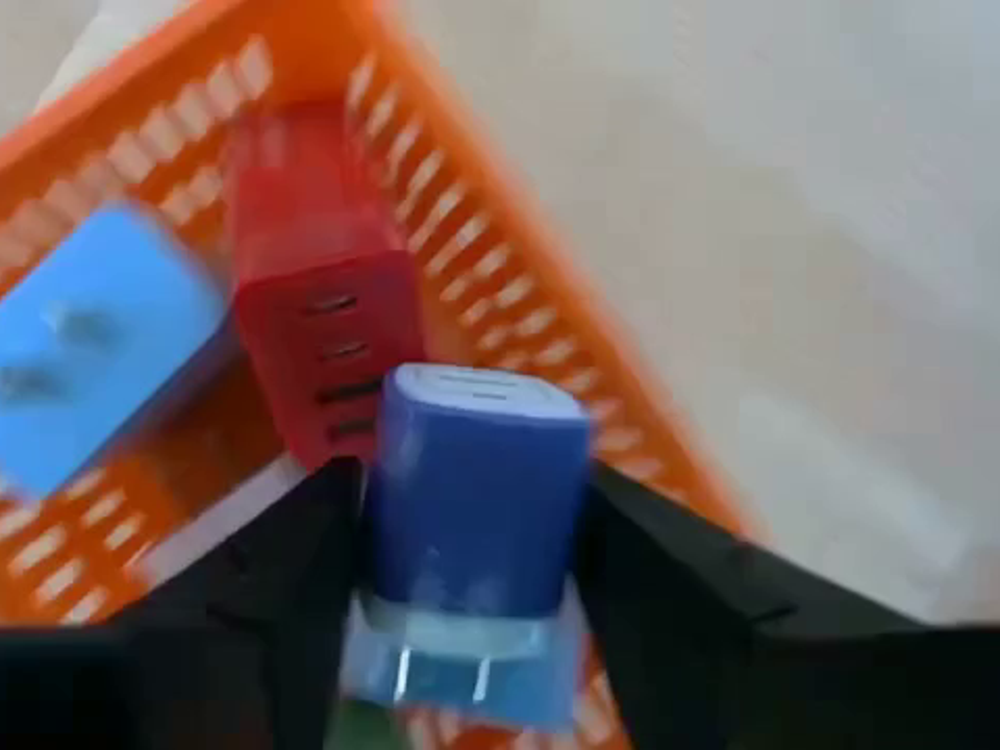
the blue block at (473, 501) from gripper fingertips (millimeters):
22
